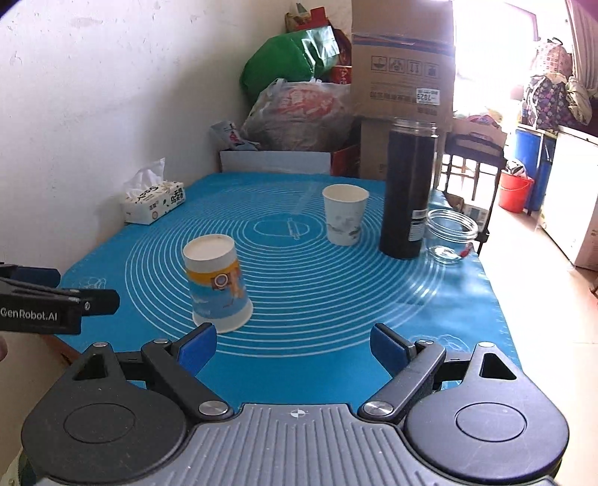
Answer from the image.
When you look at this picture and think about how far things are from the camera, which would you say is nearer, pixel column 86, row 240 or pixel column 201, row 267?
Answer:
pixel column 201, row 267
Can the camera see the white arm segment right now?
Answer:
nope
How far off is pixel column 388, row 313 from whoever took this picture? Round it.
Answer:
30 cm
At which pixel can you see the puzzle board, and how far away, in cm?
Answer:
not in the image
